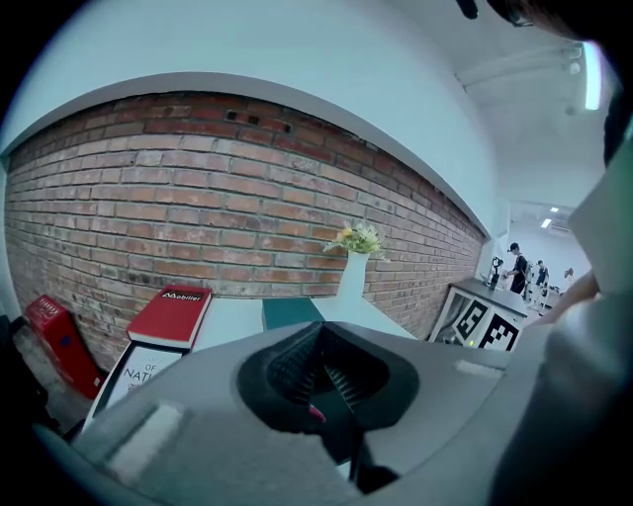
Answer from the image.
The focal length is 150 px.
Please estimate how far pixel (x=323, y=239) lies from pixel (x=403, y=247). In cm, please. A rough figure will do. 50cm
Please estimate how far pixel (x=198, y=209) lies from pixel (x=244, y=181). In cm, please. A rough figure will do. 17cm
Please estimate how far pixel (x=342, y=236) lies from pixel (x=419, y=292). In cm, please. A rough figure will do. 90cm
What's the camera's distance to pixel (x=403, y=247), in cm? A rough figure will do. 78cm
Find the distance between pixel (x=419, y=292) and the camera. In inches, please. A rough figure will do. 38in
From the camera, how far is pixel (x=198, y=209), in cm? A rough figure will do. 39cm
